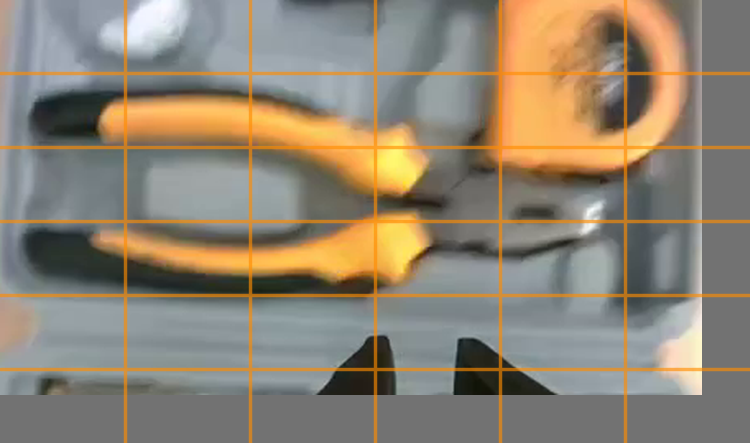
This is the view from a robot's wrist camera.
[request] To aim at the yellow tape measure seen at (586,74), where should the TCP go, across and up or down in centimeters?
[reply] 4.8 to the right, then 5.7 up
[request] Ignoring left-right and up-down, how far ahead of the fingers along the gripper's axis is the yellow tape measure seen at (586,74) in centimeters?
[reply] 7.5
